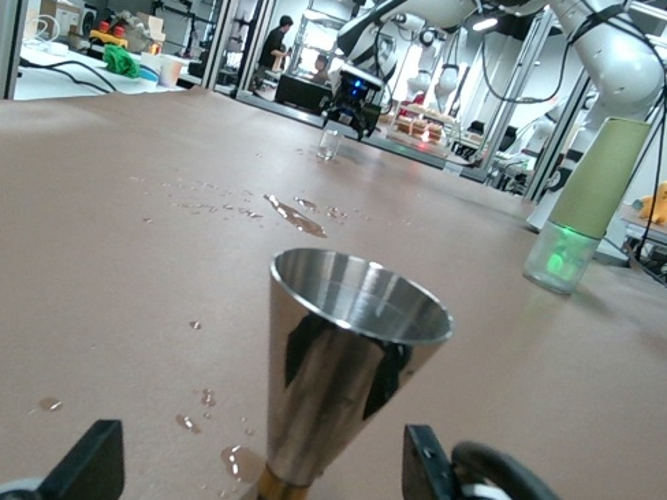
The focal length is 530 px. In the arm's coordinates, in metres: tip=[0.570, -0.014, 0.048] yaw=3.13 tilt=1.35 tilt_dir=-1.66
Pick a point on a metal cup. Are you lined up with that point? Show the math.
Metal cup: pixel (327, 399)
Spot straight below the gripper: (263, 454)
Error right in the image ≈ 0.005 m
Error up in the image ≈ -0.029 m (as if seen from straight overhead; perspective puts the point's pixel above the landing spot)
Image right, in the arm's axes = (cos(yaw), sin(yaw)) = (cos(3.13), sin(3.13)) = (-1.000, 0.012)
Image up, in the arm's axes = (-sin(yaw), cos(yaw)) = (-0.012, -1.000)
Move = error right · image right + error up · image up = 0.005 · (-1.000, 0.012) + (-0.029) · (-0.012, -1.000) = (-0.005, 0.029) m
Goal = tip + move = (0.570, -0.014) + (-0.005, 0.029) = (0.565, 0.015) m
Length of the move = √((-0.005)² + 0.029²) = 0.029 m
Lined up (within 0.02 m)? 0.029 ≥ 0.02, so no
